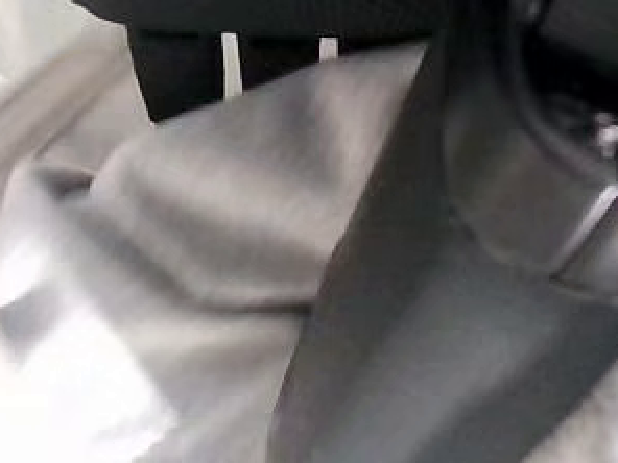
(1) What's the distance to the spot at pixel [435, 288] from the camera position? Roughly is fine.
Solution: about 6cm
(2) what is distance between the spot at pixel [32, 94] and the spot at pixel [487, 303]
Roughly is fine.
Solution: about 10cm
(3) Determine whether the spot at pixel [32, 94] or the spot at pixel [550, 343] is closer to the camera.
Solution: the spot at pixel [550, 343]
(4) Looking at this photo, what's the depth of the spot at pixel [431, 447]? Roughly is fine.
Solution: about 7cm
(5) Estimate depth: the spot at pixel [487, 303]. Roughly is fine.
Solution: about 6cm
